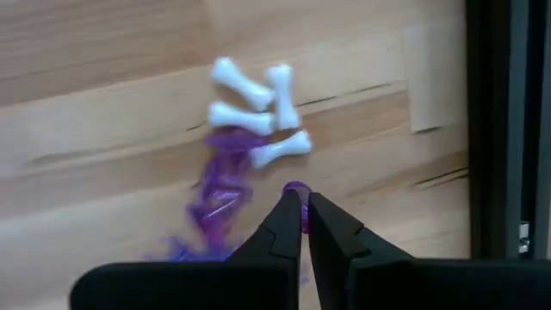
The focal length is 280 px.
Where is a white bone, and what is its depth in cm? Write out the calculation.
Position in the image: (226, 74)
Edge pixels: (214, 64), (270, 103)
Span in pixels = √((270 - 214)² + (103 - 64)²) = 68 px
Actual span ≈ 2.6 cm
Distance from the camera = focal length × actual span / span in pixels = 280 × 2.6 / 68 = 10.7 cm
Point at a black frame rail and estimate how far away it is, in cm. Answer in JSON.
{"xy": [508, 22], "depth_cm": 9.7}
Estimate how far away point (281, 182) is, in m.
0.12
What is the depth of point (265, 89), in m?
0.11
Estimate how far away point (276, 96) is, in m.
0.11
